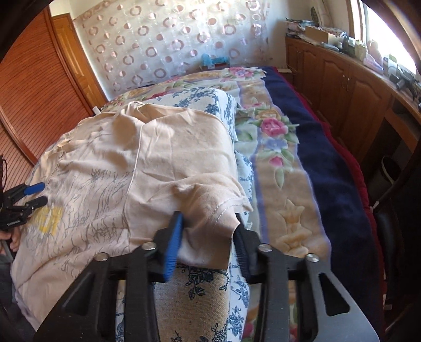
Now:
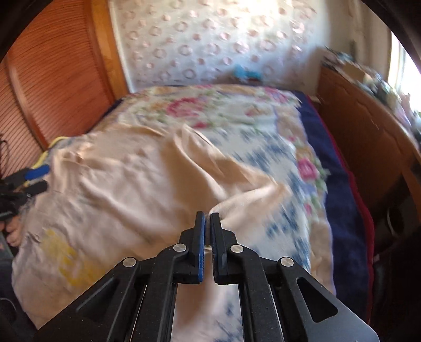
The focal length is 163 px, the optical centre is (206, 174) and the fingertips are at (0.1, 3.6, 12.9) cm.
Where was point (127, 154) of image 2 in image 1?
[90, 133]
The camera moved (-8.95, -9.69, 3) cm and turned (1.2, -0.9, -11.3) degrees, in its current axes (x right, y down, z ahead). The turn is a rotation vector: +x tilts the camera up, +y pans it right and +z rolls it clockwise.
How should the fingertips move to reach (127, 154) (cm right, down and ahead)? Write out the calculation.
Match in image 1: (90, 133)
Lens distortion: too large to triangulate
Depth by eye ≈ 26.4 cm
Right of the camera ≈ -14.0 cm
Down from the camera ≈ -3.5 cm
From the fingertips = (right, down, depth) - fingertips = (-14.0, -3.5, 26.4) - (0.1, 3.6, 12.9) = (-14.1, -7.1, 13.5) cm
Between the fingers? no
